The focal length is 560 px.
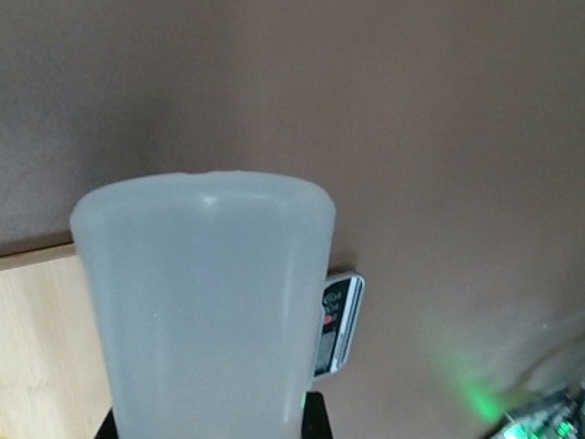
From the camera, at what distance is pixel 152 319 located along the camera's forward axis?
0.393 feet

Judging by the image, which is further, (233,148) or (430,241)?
(430,241)

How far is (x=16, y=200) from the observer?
353mm

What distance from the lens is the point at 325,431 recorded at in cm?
13.7

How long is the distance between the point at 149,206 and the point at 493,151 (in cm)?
49.0

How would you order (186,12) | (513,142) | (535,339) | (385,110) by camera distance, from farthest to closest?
(535,339) → (513,142) → (385,110) → (186,12)

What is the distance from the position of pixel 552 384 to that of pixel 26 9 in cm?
106.4

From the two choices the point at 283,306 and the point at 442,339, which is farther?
the point at 442,339

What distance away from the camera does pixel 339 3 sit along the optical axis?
377 mm

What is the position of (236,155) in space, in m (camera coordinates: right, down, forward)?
(-0.042, -0.047, 0.413)

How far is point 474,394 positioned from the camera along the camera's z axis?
90.8 cm

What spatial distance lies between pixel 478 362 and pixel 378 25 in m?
0.60

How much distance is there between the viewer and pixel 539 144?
1.903 feet

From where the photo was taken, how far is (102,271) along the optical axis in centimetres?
12.3

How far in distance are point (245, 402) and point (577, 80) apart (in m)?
0.54

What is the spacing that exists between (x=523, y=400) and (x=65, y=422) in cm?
83.5

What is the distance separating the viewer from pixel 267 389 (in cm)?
12.2

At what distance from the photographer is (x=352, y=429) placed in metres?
0.79

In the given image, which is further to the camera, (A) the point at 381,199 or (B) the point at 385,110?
(A) the point at 381,199

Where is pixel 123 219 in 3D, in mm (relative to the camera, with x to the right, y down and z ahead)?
(-37, 0, 120)

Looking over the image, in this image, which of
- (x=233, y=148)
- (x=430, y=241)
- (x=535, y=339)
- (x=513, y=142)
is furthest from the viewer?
(x=535, y=339)

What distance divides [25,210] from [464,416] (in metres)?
0.82

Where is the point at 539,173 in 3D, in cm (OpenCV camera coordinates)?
(26.1, -4.9, 61.0)
